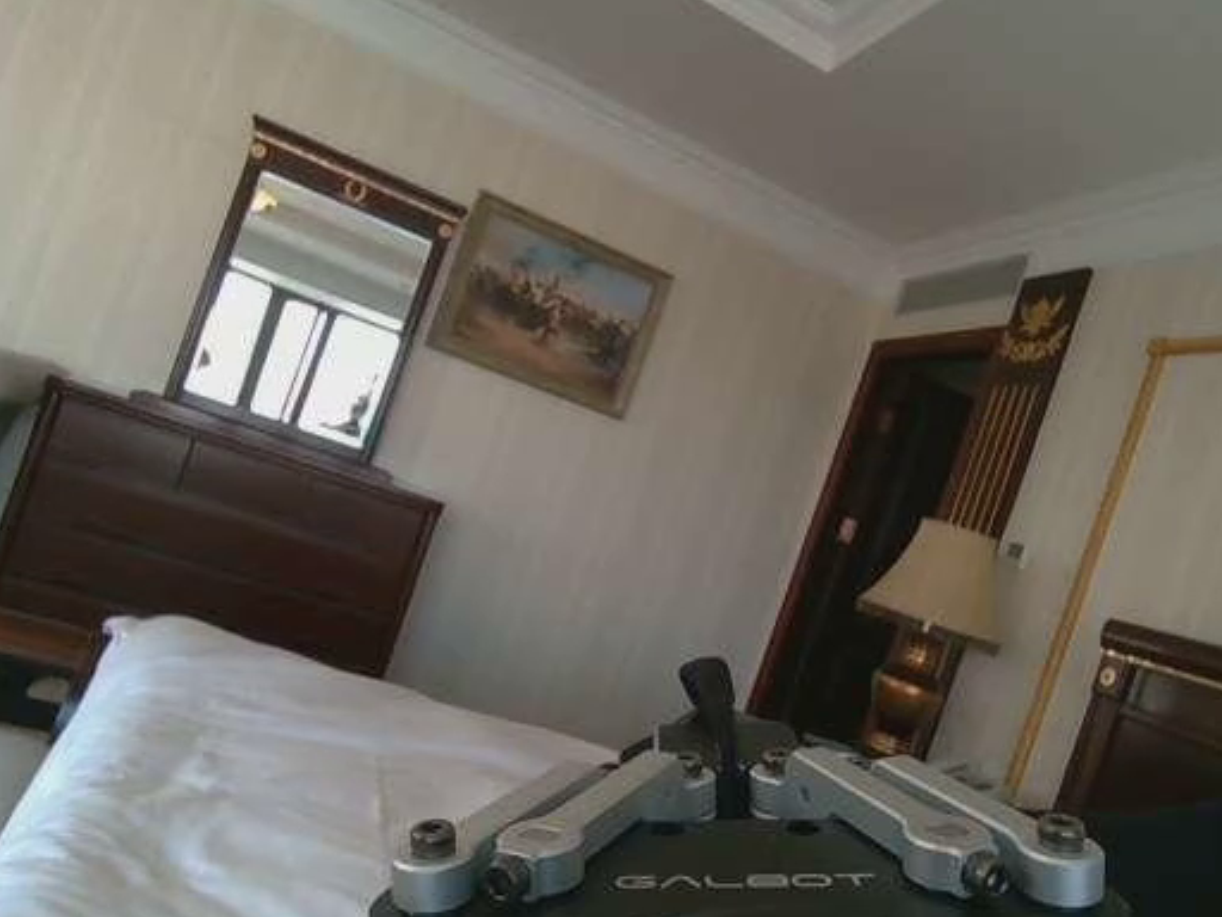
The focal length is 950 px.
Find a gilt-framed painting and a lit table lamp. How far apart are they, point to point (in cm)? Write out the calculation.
Gilt-framed painting: at (547, 302), depth ≈ 354.4 cm
Lit table lamp: at (929, 595), depth ≈ 264.9 cm
Offset across the image ≈ 157.6 cm
Depth offset = 354.4 − 264.9 = 89.5 cm
Total distance = √(offset across the image² + depth offset²) = √(157.6² + 89.5²) = 181.2 cm
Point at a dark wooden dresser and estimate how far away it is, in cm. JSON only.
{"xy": [187, 524], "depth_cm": 277.9}
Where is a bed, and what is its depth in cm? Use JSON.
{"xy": [187, 825], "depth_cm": 88.0}
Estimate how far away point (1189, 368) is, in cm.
252.0
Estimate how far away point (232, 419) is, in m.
3.18
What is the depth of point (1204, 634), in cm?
224.4
